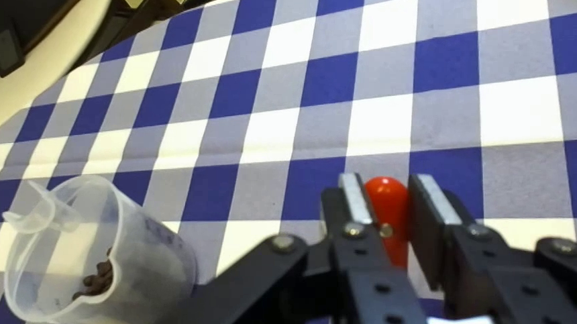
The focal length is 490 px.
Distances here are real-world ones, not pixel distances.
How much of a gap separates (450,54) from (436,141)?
0.217ft

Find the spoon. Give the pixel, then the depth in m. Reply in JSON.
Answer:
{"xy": [390, 210], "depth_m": 0.165}

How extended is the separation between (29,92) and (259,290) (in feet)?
3.188

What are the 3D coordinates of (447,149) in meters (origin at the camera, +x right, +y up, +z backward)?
(0.094, 0.008, -0.291)

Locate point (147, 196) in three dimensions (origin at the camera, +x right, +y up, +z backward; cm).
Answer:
(-11.0, -2.7, -38.8)

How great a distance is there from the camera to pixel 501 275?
0.103 metres

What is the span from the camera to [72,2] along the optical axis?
992 millimetres

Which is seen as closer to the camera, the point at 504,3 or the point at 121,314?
the point at 121,314

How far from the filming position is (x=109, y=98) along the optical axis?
0.477 m

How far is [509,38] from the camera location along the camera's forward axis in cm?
30.6

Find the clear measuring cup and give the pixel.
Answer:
(153, 273)

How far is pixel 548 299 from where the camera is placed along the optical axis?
9.6 cm

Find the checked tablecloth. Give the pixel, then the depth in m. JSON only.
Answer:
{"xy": [519, 113], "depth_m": 0.280}

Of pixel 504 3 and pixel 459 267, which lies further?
pixel 504 3

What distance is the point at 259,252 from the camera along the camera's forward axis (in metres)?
0.117

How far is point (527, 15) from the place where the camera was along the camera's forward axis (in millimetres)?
308

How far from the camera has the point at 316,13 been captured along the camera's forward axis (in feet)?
1.308

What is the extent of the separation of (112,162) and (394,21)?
26.1 centimetres

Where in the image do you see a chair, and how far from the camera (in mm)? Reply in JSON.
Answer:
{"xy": [39, 68], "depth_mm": 957}

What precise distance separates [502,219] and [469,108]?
7.3 centimetres

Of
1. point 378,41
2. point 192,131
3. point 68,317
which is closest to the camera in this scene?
point 68,317
